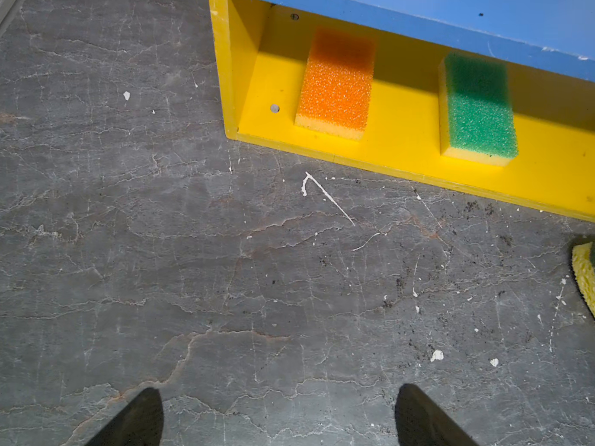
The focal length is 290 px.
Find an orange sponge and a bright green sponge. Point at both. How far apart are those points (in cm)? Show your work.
Orange sponge: at (334, 103), depth ≈ 28.3 cm
Bright green sponge: at (478, 137), depth ≈ 28.6 cm
Gap across the image ≈ 14.6 cm
Depth gap = 28.6 - 28.3 = 0.3 cm
Distance = √(gap across the image² + depth gap²) = √(14.6² + 0.3²) = 14.6 cm
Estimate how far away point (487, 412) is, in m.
0.240
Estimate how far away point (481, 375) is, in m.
0.249
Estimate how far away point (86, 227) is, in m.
0.257
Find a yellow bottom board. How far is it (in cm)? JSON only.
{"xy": [593, 167], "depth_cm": 31.6}
